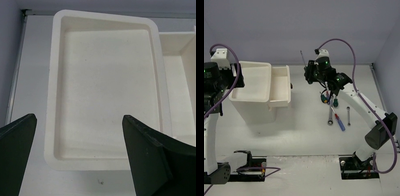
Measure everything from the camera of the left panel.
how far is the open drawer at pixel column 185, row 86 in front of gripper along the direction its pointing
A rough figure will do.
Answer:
The remaining forward travel before the fingers are even with the open drawer at pixel column 185, row 86 is 179 millimeters.
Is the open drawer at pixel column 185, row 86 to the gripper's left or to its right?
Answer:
To grasp the open drawer at pixel column 185, row 86, the jaws have to slide right.
